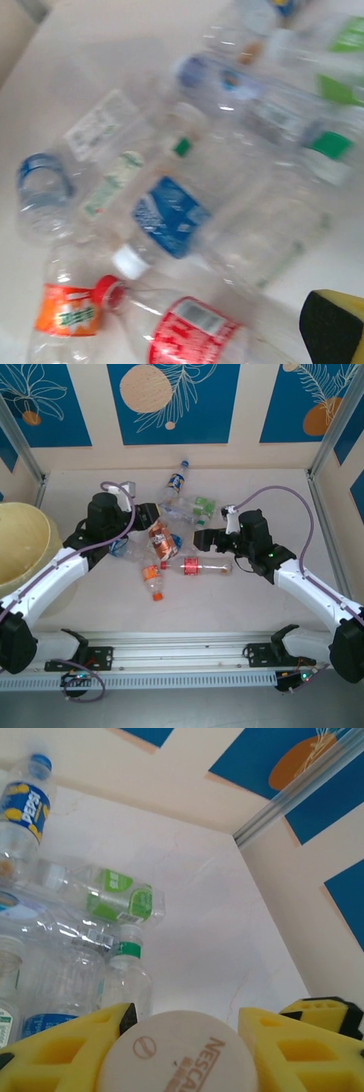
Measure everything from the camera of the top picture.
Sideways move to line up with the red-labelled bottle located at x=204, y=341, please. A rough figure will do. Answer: 4 cm to the right
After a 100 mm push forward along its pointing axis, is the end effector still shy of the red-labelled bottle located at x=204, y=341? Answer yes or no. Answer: No
